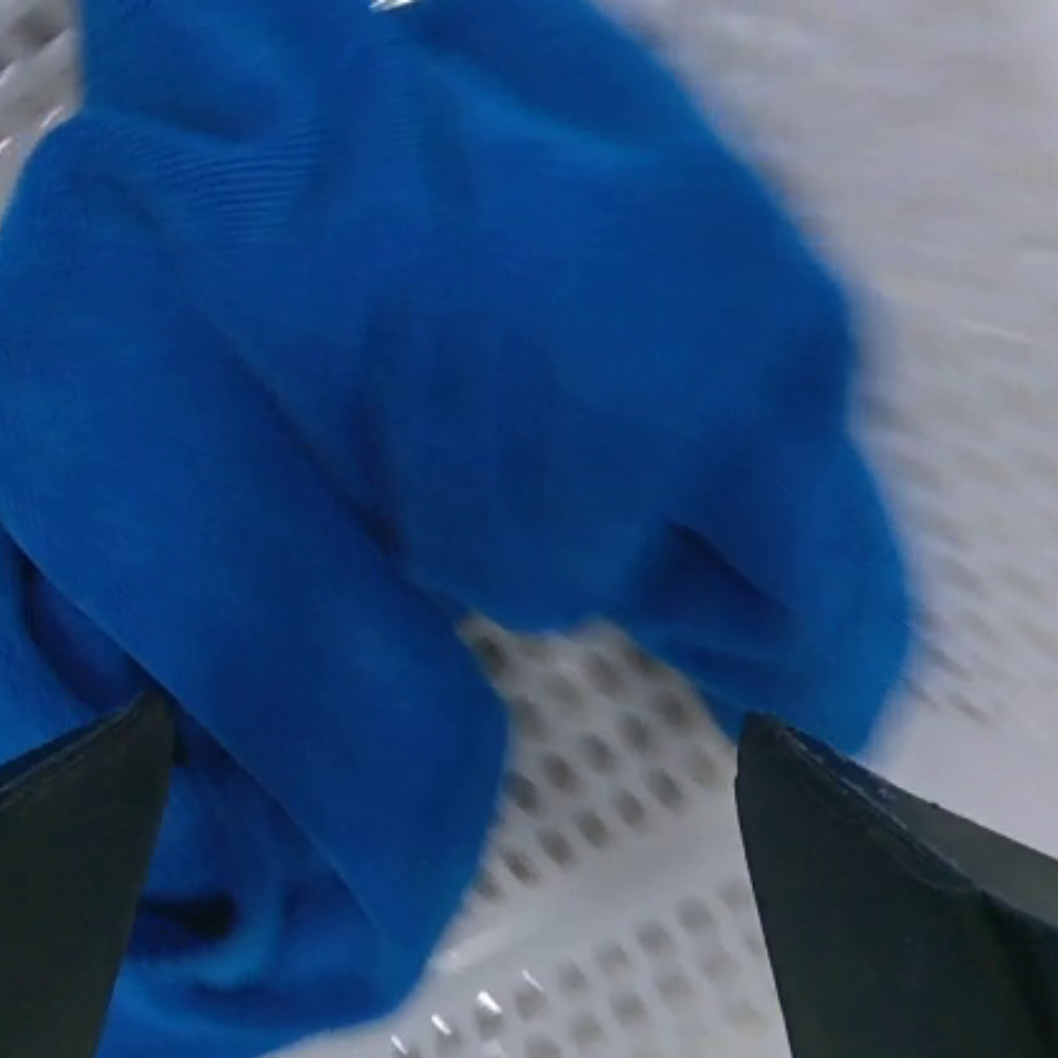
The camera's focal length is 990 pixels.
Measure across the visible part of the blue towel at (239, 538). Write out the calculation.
True size ≈ 15.8 cm
Edge pixels: (29, 164), (450, 912)
Apparent size = sqrt((450 - 29)^2 + (912 - 164)^2) = 858 px
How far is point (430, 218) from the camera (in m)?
0.149
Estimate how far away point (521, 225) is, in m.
0.148
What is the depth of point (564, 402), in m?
0.152
